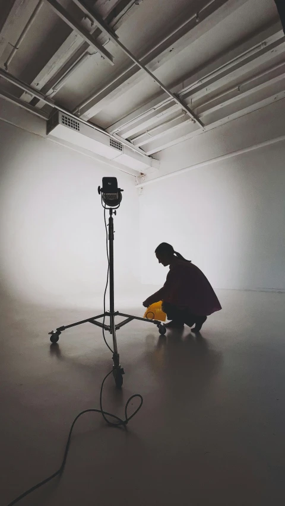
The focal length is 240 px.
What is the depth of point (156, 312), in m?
2.066
